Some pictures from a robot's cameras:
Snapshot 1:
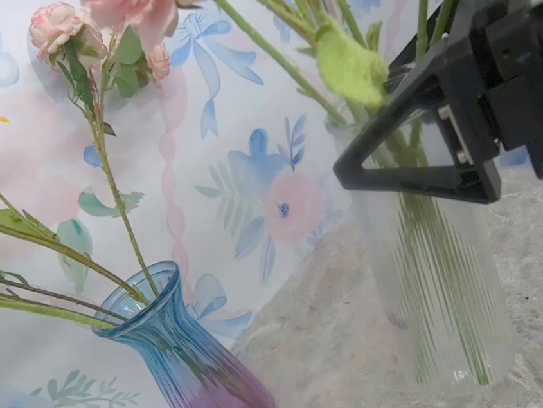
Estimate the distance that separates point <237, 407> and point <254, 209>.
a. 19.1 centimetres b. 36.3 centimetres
b.
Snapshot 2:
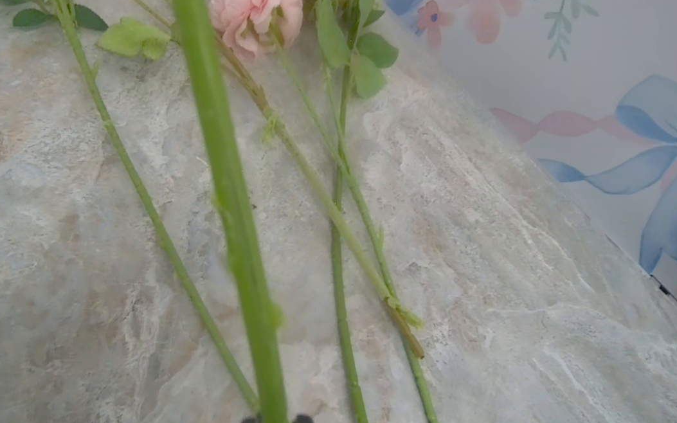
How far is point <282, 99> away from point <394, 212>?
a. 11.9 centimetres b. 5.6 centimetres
a.
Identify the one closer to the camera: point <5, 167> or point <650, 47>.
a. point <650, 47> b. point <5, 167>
b.
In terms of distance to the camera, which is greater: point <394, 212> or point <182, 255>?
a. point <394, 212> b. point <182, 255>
a.
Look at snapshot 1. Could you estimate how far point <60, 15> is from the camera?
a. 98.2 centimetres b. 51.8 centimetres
b.
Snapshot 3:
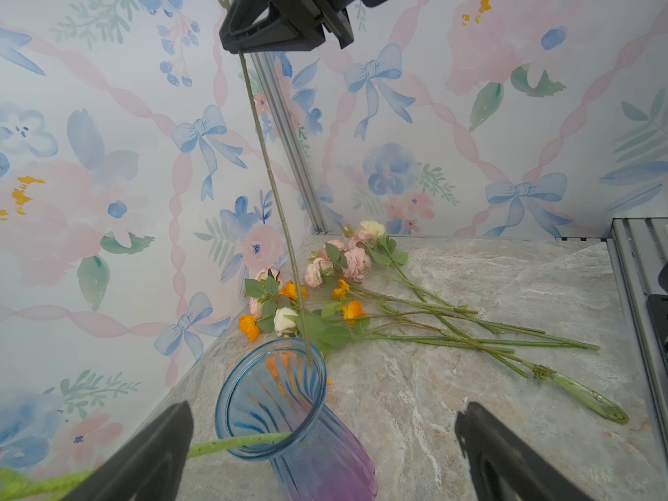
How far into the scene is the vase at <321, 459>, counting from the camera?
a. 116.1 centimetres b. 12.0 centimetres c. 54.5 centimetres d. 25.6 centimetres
d.
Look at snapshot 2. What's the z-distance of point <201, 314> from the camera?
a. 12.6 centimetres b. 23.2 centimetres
b.
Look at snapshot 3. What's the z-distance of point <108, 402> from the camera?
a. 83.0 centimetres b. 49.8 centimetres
b.
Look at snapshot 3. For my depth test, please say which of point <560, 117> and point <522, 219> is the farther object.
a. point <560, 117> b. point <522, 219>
b.
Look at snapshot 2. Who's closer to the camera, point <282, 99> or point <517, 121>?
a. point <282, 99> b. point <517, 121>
a.
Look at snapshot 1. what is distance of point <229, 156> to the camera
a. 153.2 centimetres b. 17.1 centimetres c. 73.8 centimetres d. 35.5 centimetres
c.
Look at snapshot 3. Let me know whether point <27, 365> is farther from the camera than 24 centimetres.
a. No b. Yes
b.
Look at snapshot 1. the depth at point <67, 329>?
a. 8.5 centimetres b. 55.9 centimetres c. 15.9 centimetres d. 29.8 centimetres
b.
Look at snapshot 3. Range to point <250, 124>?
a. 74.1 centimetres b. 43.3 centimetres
a.
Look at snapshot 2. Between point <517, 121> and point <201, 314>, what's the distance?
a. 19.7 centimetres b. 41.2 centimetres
b.
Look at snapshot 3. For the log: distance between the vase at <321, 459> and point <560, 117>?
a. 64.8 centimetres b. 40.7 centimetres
a.
